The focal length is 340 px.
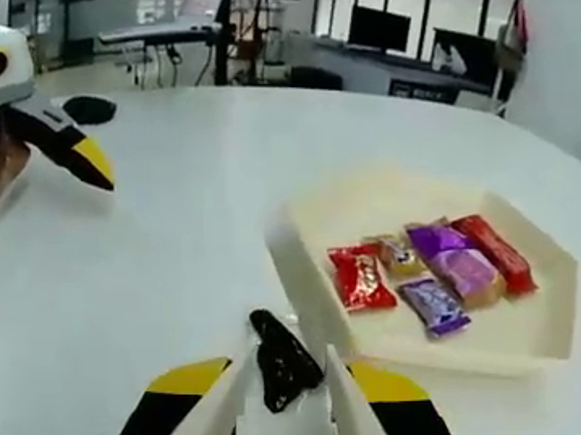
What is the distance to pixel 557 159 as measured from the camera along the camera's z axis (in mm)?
597

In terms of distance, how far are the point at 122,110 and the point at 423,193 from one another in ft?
1.50

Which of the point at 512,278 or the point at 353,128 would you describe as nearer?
the point at 512,278

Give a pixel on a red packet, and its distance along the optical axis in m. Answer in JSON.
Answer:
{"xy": [361, 277], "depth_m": 0.185}

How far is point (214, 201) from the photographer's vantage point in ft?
0.89

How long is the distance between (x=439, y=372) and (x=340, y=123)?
0.43 meters

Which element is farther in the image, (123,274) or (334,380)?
(123,274)

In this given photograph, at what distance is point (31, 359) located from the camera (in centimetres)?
12.1

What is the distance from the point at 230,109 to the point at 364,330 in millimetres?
450

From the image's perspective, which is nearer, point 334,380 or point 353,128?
point 334,380

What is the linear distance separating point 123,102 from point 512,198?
24.37 inches

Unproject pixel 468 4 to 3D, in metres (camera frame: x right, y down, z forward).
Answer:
(2.125, -2.493, 3.047)

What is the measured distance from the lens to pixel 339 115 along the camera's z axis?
55.7cm

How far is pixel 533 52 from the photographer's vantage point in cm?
178.6

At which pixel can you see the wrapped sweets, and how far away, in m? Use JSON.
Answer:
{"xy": [437, 306], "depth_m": 0.171}

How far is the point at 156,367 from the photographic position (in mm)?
138

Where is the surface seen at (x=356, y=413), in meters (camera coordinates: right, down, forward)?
(0.017, 0.049, 0.074)

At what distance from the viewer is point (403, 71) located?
2009 millimetres

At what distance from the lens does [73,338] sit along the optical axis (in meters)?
0.14
